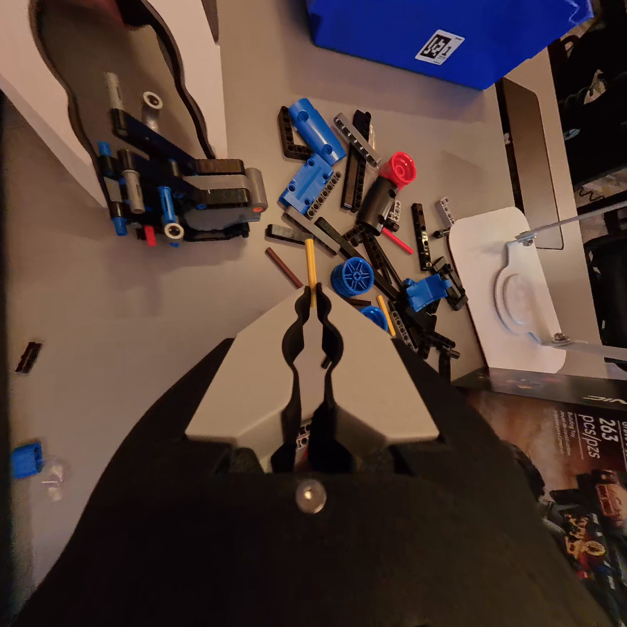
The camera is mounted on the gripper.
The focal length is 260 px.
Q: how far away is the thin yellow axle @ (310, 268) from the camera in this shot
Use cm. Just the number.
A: 14.7
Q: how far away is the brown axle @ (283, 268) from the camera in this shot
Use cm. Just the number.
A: 20.4
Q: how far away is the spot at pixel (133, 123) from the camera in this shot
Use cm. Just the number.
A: 11.8
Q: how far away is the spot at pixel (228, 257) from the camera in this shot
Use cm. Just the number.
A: 19.1
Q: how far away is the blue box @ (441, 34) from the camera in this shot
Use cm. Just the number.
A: 25.4
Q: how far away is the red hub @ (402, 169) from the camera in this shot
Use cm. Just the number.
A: 25.5
